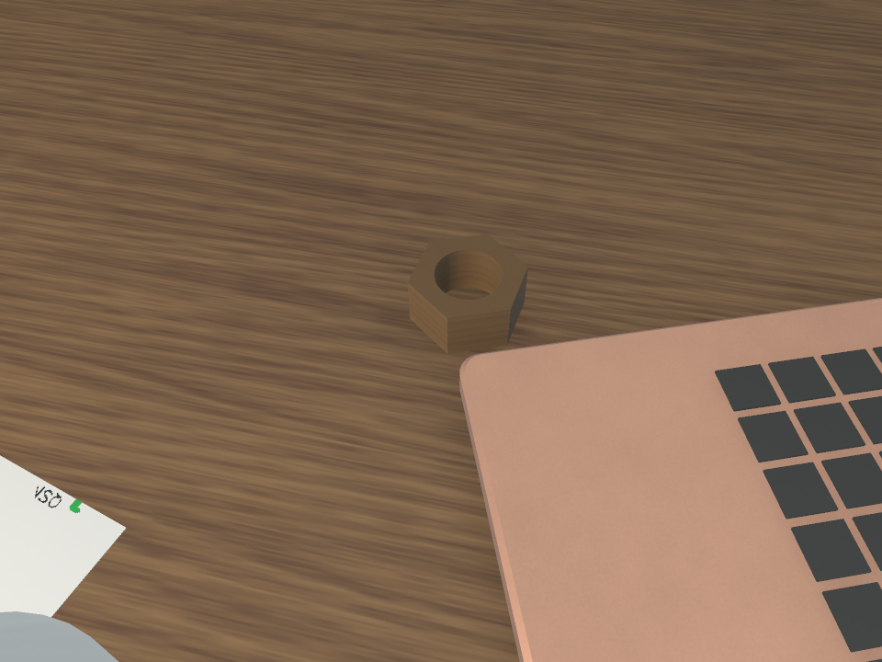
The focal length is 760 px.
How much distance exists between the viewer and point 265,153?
35.4cm

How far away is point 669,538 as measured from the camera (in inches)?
8.68

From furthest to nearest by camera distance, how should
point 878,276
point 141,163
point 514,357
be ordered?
point 141,163 > point 878,276 > point 514,357

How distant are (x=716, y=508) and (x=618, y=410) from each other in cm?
4.2

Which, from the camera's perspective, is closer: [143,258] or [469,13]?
[143,258]

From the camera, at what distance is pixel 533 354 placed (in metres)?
0.26

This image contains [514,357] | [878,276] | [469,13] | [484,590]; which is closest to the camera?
[484,590]

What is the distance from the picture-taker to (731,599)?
20.9 cm

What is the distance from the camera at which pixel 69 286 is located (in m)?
0.30

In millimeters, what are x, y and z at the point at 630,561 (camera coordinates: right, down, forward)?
(54, 65, 216)

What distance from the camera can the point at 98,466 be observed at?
25.1 centimetres

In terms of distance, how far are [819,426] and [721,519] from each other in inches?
1.92

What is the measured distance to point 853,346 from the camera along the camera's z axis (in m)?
0.26

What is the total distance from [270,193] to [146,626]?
0.614 ft

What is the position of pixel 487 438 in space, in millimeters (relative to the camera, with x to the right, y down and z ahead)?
(15, 34, 242)

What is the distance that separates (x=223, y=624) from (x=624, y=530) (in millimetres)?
118

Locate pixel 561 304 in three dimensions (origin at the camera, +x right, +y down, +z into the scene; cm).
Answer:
(4.6, -1.0, 29.3)

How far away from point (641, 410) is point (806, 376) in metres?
0.06

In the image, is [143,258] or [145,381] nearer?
[145,381]

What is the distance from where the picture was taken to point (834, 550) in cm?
21.7

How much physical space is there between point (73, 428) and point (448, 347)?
0.13 meters

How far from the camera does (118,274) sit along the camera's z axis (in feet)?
1.00

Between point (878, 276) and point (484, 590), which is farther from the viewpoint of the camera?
point (878, 276)
